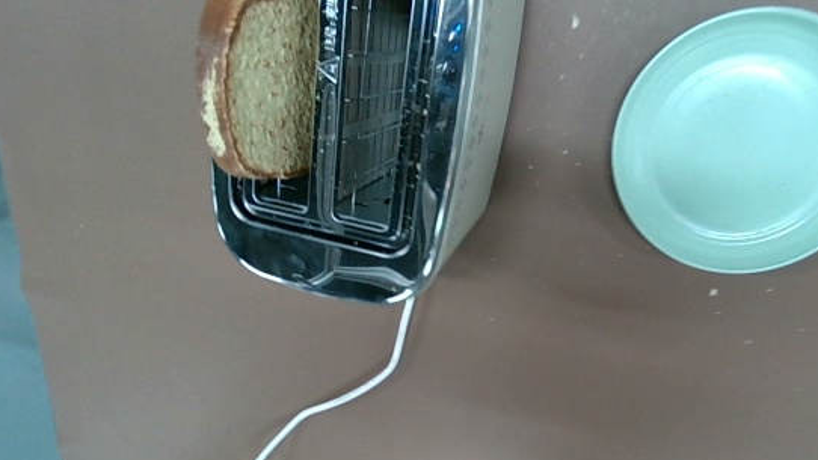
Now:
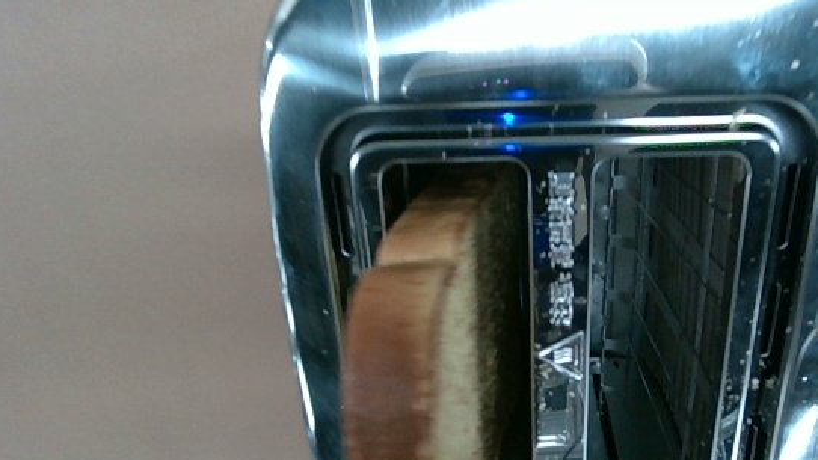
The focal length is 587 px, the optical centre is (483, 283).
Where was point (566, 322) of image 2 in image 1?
[332, 49]
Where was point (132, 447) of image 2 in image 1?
[131, 188]
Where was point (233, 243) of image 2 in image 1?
hidden
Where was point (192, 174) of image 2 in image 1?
out of view
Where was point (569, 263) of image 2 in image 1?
[335, 17]
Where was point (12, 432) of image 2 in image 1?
[57, 159]
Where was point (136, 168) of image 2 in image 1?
out of view
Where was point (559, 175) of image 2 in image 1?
out of view
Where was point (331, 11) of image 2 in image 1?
out of view
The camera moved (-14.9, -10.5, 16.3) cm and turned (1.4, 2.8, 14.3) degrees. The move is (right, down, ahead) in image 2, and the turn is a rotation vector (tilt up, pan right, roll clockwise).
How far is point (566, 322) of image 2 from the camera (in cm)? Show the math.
Same point in image 1: (332, 49)
Lens distortion: small
Without the rotation = (332, 49) rotated by (-1.4, -2.8, -14.3) degrees = (251, 110)
Disparity in x = 251 − 566 = -315 px
Pixels from centre = 251 − 483 = -232 px
Depth = (focal length × move right − pixels from centre × move ahead) / disparity = (587 × (-14.9) − (-232) × 16.3) / (-315) = (-8746.3 − (-3781.6)) / (-315) = -4964.7 / (-315) = 15.8 cm
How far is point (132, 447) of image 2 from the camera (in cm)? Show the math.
Same point in image 1: (131, 188)
Lens distortion: small
Without the rotation = (131, 188) rotated by (-1.4, -2.8, -14.3) degrees = (80, 296)
Disparity in y = 296 − 447 = -151 px
Pixels from centre = 296 − 283 = 13 px
Depth = (focal length × move down − pixels from centre × move ahead) / disparity = (587 × (-10.5) − 13 × 16.3) / (-151) = (-6163.5 − 211.9) / (-151) = -6375.4 / (-151) = 42.2 cm
